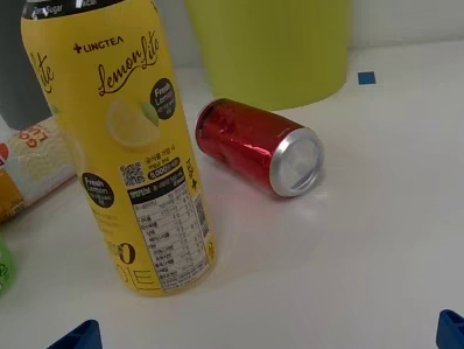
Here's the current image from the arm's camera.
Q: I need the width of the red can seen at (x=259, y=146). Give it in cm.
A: 5.7 centimetres
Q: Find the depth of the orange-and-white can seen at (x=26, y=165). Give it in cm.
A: About 35.6 centimetres from the camera.
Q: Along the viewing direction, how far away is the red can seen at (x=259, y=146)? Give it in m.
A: Its depth is about 0.327 metres.
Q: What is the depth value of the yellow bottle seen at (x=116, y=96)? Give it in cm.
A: About 20.2 centimetres.
